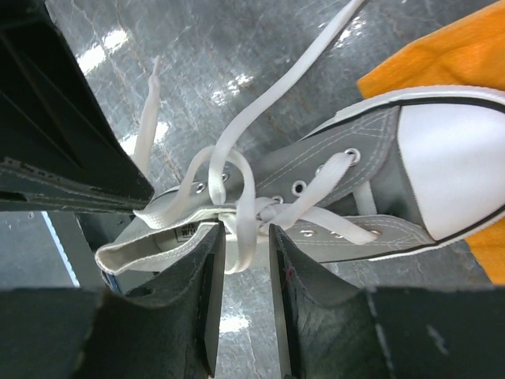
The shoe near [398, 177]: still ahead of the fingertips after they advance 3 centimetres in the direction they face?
nope
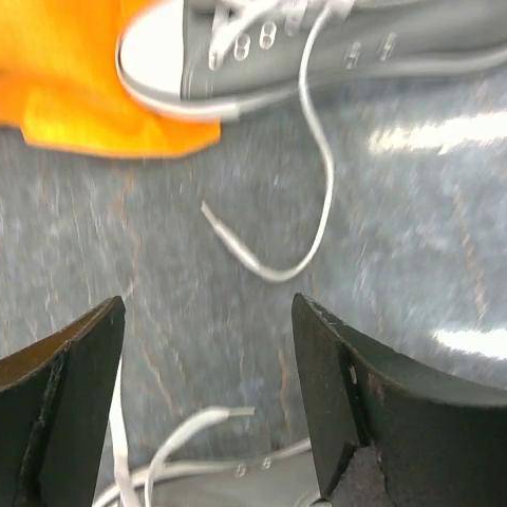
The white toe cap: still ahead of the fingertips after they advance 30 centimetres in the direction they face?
nope
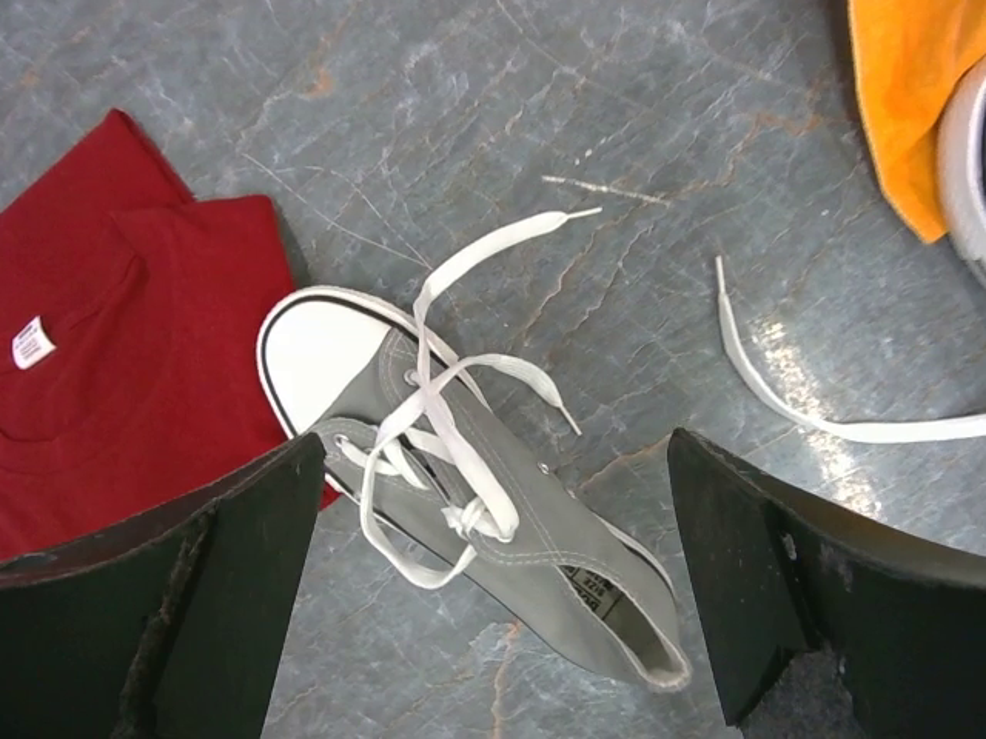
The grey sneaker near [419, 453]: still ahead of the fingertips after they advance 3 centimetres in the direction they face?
yep
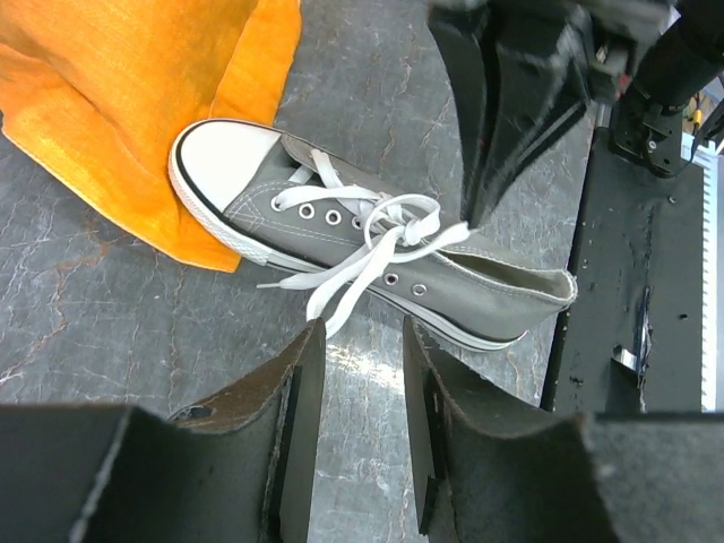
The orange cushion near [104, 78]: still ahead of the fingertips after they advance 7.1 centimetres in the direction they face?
yep
